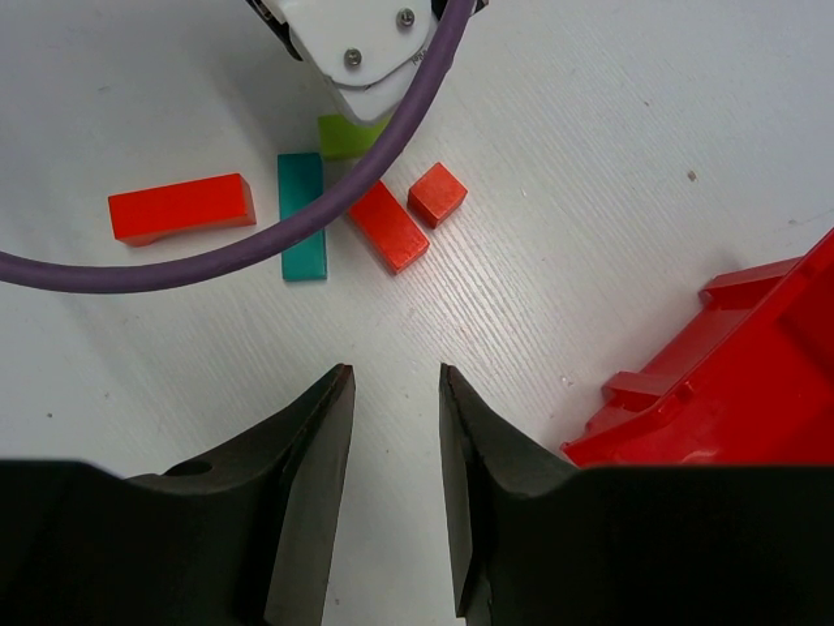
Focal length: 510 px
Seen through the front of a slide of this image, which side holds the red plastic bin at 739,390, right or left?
right
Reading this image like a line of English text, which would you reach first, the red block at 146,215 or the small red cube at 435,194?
the red block
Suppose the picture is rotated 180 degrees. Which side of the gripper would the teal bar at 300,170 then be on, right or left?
right
